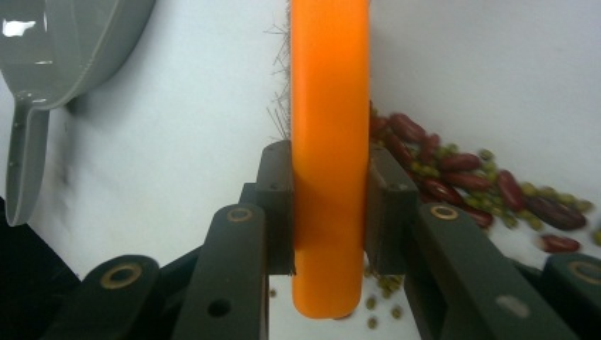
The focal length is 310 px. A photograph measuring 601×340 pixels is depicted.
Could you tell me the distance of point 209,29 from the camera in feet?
0.591

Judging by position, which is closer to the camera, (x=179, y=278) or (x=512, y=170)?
(x=179, y=278)

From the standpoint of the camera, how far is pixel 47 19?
0.266 m

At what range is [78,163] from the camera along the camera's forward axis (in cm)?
26.6

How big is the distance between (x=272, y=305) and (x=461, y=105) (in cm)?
13.6

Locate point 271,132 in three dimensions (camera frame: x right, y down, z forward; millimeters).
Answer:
(-15, -20, 163)

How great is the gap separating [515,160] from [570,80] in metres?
0.030

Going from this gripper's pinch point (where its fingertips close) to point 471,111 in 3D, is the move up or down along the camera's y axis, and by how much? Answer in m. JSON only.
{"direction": "up", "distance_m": 0.029}

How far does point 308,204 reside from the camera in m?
0.075

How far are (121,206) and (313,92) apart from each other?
8.78 inches

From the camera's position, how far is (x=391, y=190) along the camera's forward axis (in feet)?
0.215

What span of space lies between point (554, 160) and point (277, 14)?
135 millimetres

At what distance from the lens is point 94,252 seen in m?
0.264

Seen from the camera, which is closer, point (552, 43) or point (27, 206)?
point (552, 43)

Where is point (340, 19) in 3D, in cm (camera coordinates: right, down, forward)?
(0.9, -3.5, 7.1)

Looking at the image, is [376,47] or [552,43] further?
[376,47]

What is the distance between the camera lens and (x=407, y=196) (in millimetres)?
67

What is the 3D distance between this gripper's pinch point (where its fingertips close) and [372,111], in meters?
0.045

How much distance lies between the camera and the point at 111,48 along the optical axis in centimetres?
19.4

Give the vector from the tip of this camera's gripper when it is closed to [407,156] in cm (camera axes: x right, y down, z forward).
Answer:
(3.5, -1.2, 1.4)

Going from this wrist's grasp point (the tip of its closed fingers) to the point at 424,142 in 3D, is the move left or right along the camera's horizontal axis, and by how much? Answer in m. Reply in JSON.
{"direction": "right", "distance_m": 0.041}

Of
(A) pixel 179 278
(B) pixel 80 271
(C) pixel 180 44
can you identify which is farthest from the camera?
(B) pixel 80 271

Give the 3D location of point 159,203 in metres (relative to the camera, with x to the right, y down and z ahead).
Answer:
(-0.098, 0.023, 0.214)

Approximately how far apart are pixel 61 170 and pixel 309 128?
0.307 m

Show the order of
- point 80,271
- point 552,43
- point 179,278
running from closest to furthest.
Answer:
point 179,278 → point 552,43 → point 80,271

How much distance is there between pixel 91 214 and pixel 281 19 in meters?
0.230

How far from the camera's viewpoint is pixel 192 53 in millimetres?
189
